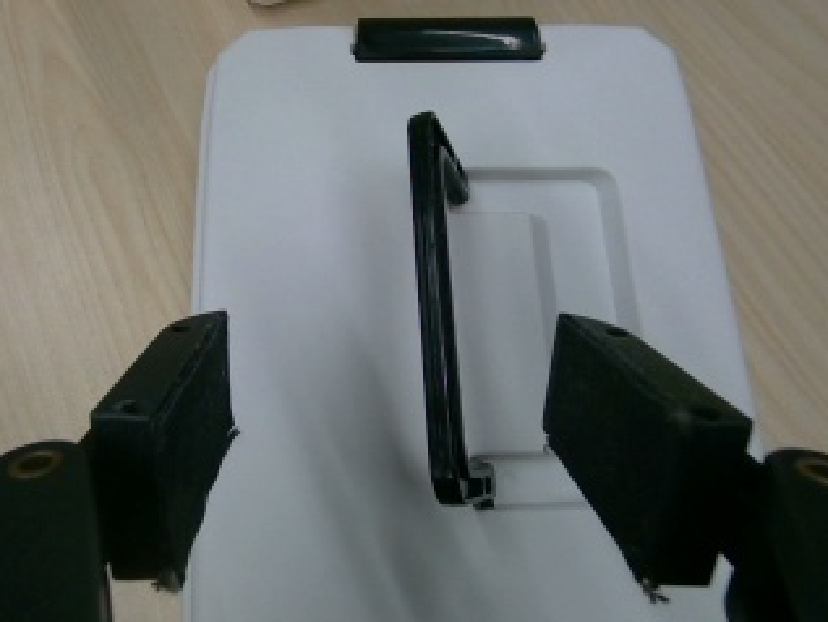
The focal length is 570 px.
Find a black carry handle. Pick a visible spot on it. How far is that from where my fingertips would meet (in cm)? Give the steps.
Where the fingertips would meet: at (378, 341), depth ~ 11.2 cm
Black carry handle: at (463, 479), depth ~ 14.2 cm
Forward = object depth - fingertip depth = 14.2 - 11.2 = 3.0 cm
Right of the fingertips ~ 2.4 cm
Down from the fingertips ~ 3.6 cm
Straight-line distance = sqrt(forward**2 + right**2 + down**2) = sqrt(3.0**2 + 2.4**2 + 3.6**2) = 5.3 cm
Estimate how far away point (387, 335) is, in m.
0.187
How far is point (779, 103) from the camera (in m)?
0.237
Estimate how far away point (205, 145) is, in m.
0.206
